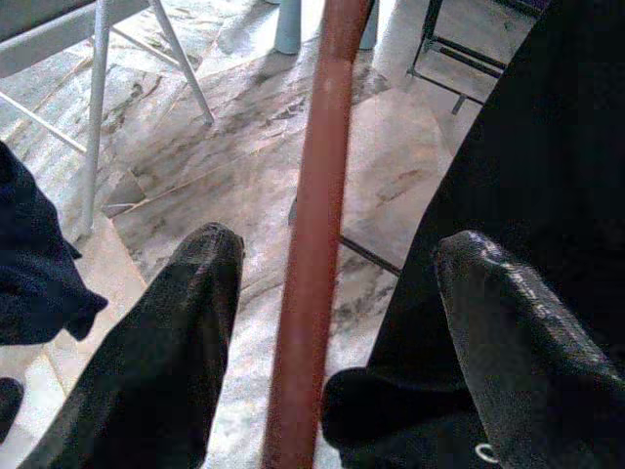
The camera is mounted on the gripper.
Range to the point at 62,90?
101.5 cm
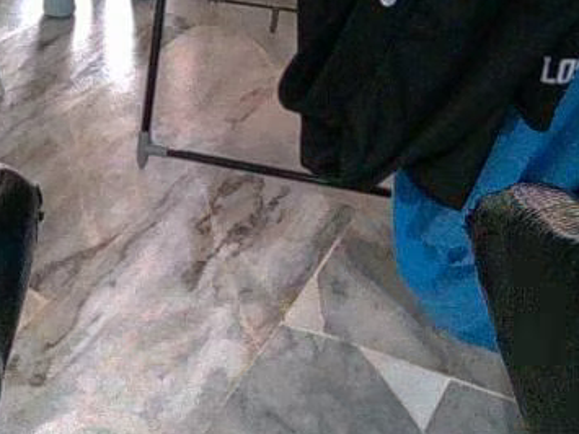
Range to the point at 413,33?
57.3 cm
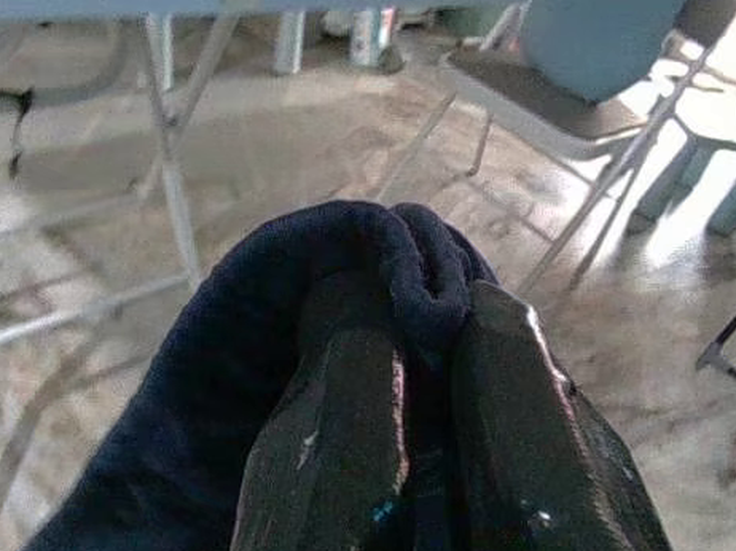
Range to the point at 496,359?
6.8 cm
